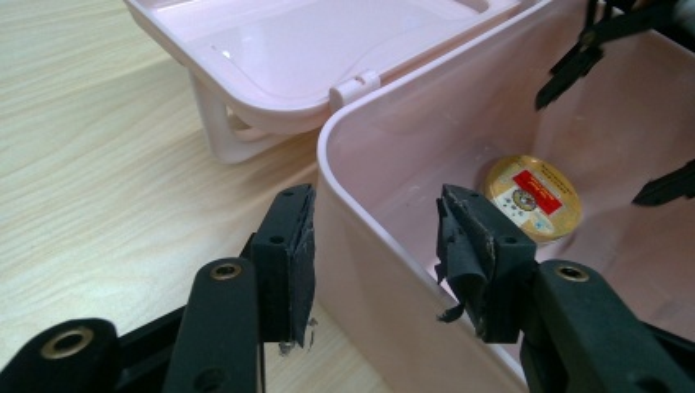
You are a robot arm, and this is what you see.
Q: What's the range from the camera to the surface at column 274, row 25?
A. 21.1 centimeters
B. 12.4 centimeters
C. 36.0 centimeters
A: A
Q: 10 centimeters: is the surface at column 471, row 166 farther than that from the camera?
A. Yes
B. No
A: A
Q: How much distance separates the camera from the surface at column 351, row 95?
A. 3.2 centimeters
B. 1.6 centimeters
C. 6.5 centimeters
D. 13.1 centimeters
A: D
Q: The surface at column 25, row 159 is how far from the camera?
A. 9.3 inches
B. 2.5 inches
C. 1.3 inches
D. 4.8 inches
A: A
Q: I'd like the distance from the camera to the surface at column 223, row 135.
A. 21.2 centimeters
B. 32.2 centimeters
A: A
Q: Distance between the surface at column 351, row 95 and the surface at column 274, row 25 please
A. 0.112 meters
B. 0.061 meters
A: A
